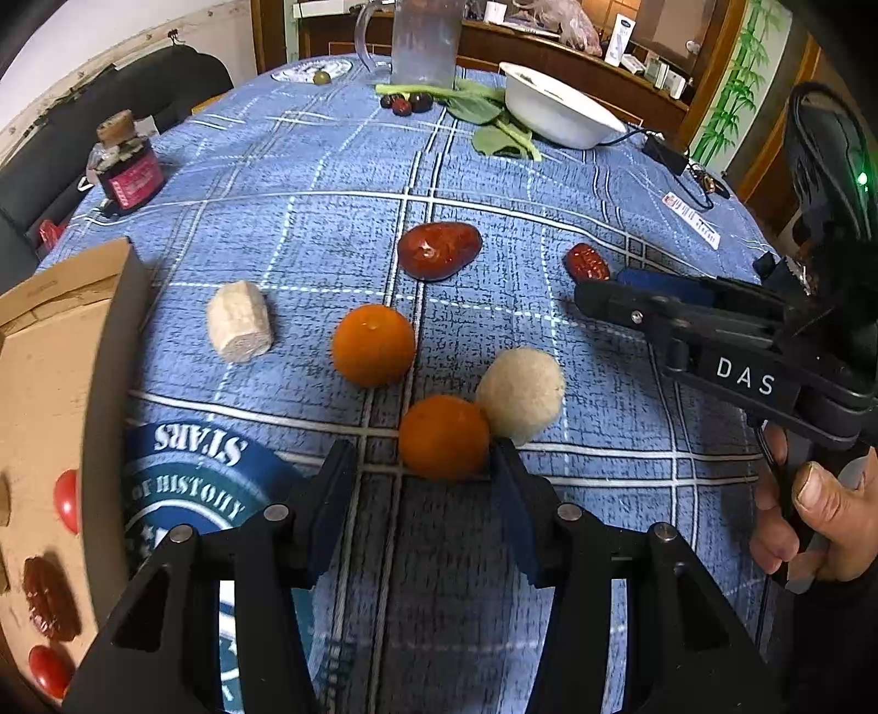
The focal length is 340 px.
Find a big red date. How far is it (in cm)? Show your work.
Pixel: (439, 250)
Opposite edges: (436, 221), (444, 279)
Size in pixels = √((444 − 436)² + (279 − 221)²) = 59 px
Physical size ≈ 2.9 cm
Distance = focal length × physical size ÷ size in pixels = 340 × 2.9 ÷ 59 = 16.7 cm
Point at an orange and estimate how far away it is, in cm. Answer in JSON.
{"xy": [443, 437], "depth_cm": 10.7}
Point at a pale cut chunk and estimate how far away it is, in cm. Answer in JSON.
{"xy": [240, 322], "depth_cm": 12.4}
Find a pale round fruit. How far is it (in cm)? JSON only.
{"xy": [520, 393], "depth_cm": 11.4}
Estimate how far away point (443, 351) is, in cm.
15.3
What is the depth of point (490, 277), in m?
0.179
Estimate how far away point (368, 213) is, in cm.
18.8
